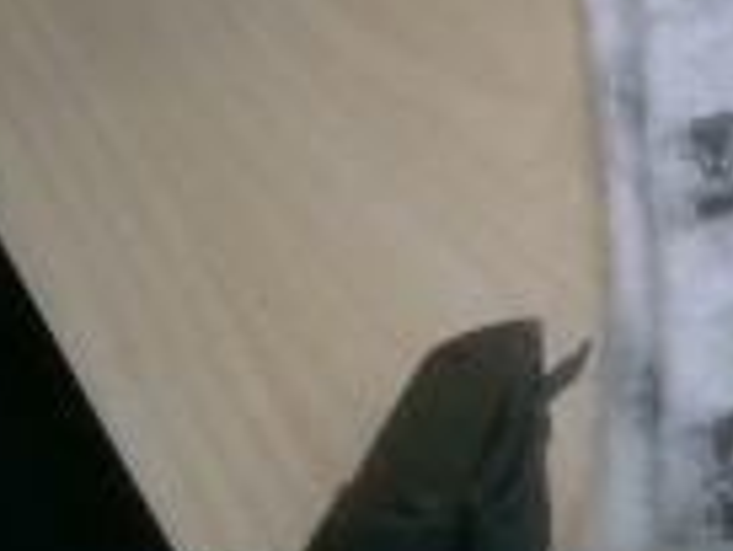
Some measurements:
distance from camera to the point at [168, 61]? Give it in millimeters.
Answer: 154
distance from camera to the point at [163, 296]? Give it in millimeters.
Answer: 139
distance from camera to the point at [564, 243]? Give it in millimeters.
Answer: 132
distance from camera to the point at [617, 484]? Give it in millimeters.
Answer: 116
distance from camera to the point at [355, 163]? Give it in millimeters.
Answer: 142
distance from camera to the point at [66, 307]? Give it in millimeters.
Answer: 141
